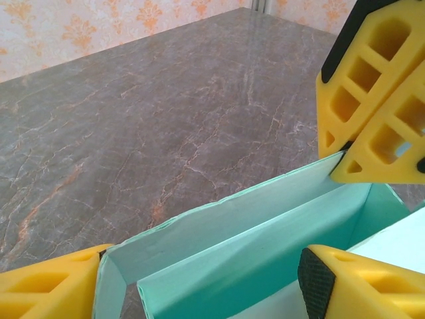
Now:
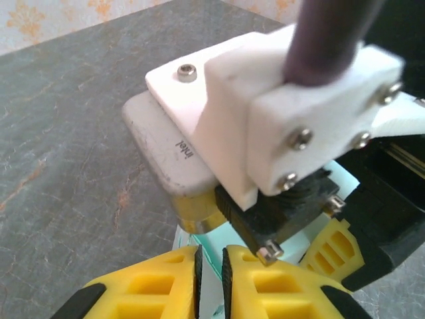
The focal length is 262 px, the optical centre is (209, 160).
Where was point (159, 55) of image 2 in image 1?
[202, 65]
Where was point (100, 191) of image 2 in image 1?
[133, 202]
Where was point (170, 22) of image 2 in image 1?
[215, 35]
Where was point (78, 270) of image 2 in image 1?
hidden
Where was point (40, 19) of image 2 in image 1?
[91, 32]
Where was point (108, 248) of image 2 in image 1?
hidden
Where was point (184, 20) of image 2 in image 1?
[229, 32]
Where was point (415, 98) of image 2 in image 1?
out of view
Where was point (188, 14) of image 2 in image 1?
[233, 26]
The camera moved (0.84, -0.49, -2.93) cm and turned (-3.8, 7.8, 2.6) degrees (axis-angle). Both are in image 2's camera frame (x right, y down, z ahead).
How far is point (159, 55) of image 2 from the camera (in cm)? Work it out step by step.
Same point in image 1: (202, 65)
Lens distortion: small
Corrected for the turn = (202, 65) rotated by (3.8, -7.8, -2.6) degrees = (160, 45)
Parallax in y = 45 - 55 = -10 px
Pixels from centre = 45 - 160 = -115 px
Depth = (focal length * move down - pixels from centre * move ahead) / parallax = (262 * (-0.49) - (-115) * (-2.93)) / (-10) = (-128.38 - 336.95) / (-10) = -465.33 / (-10) = 46.5 cm
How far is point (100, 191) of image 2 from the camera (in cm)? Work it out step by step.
Same point in image 1: (133, 202)
Lens distortion: small
Corrected for the turn = (133, 202) rotated by (3.8, -7.8, -2.6) degrees = (95, 190)
Parallax in x = 95 - 100 = -5 px, too small to triangulate
Depth: about 26.6 cm
